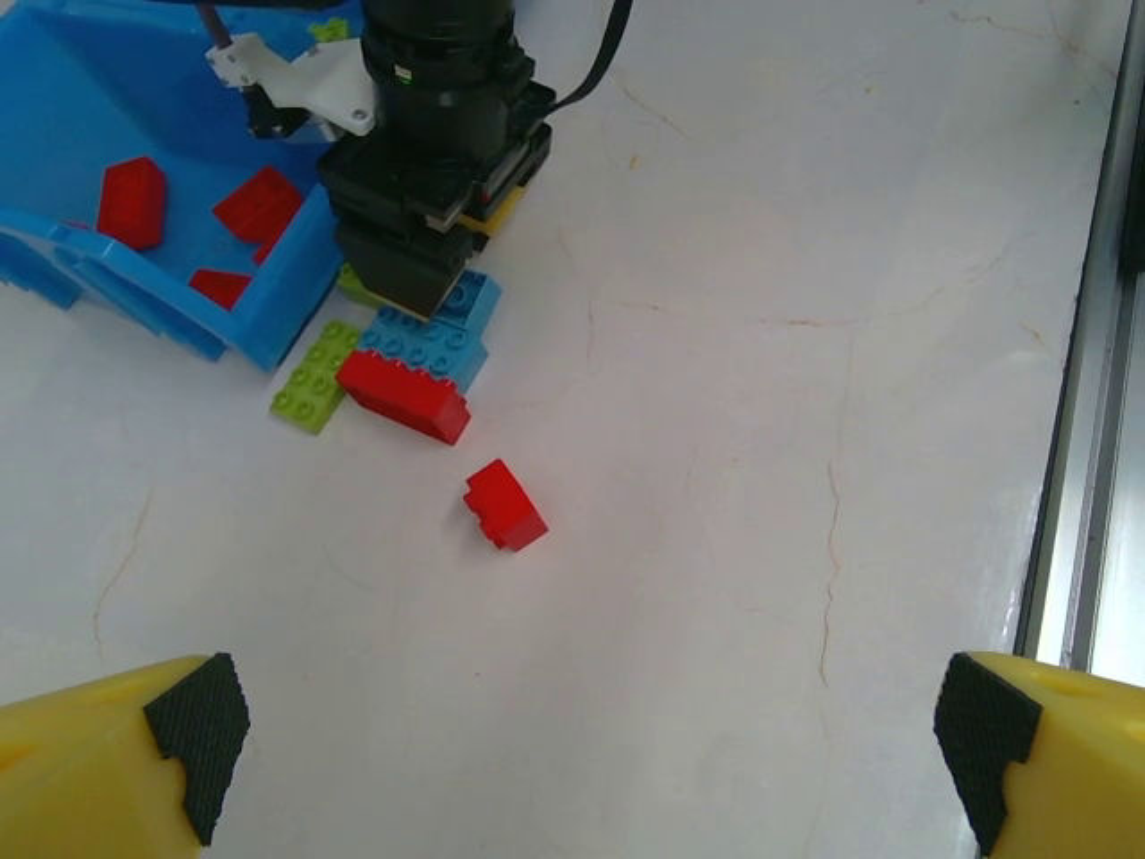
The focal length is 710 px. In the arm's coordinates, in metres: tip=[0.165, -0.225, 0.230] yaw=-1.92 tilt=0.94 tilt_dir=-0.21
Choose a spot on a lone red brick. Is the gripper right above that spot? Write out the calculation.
Lone red brick: pixel (505, 503)
Where the gripper would land: (688, 756)
Error right in the picture ≈ -0.070 m
Error up in the picture ≈ 0.101 m
Picture right, in the arm's axes = (cos(yaw), sin(yaw)) = (cos(-1.92), sin(-1.92)) = (-0.342, -0.940)
Picture up, in the arm's axes = (-sin(yaw), cos(yaw)) = (0.940, -0.342)
Move = error right × picture right + error up × picture up = -0.070 × (-0.342, -0.940) + 0.101 × (0.940, -0.342) = (0.119, 0.031) m
Goal = tip + move = (0.165, -0.225) + (0.119, 0.031) = (0.284, -0.194) m
Length of the move = √(0.119² + 0.031²) = 0.123 m
Lined up (within 0.02 m)? 0.123 ≥ 0.02, so no
